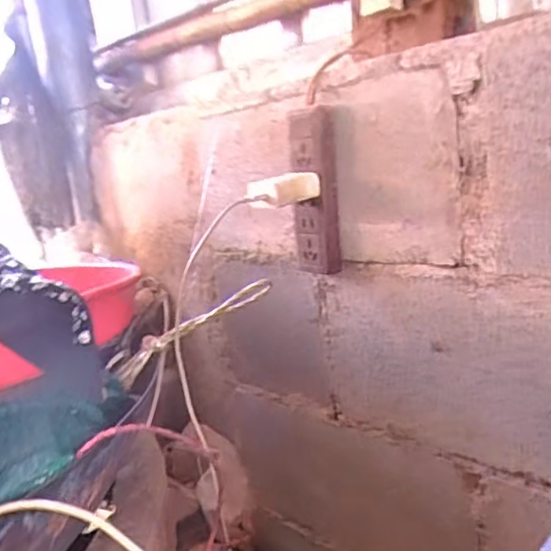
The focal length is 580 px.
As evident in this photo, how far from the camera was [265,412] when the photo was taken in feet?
2.764

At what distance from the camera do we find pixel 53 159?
1165mm

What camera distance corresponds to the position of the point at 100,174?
1168 millimetres

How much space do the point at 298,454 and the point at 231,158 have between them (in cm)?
41.9

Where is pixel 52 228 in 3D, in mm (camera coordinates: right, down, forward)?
(-455, -96, 1185)

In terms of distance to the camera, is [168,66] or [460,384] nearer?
[460,384]

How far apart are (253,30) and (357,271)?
513mm

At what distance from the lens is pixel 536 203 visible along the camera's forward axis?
47.2 cm

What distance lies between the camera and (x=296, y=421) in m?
0.796

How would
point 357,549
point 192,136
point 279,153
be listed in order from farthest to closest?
point 192,136 → point 357,549 → point 279,153

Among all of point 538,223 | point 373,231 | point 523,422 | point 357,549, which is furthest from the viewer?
point 357,549

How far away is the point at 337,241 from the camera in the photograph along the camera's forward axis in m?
0.640

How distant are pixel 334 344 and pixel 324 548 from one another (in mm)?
329

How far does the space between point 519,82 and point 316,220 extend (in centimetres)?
25.4

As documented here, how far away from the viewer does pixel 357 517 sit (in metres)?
0.746

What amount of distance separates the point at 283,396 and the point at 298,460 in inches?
3.93

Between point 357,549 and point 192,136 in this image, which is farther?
point 192,136

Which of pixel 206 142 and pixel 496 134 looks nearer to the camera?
pixel 496 134

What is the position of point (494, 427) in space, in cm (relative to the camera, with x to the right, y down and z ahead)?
(20.9, 14.5, 55.5)

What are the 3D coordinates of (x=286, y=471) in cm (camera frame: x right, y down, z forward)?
(1.6, 28.7, 84.8)

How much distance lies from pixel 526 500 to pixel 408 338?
0.185 m

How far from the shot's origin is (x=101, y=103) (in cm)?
127.8

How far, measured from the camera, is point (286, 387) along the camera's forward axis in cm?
79.0
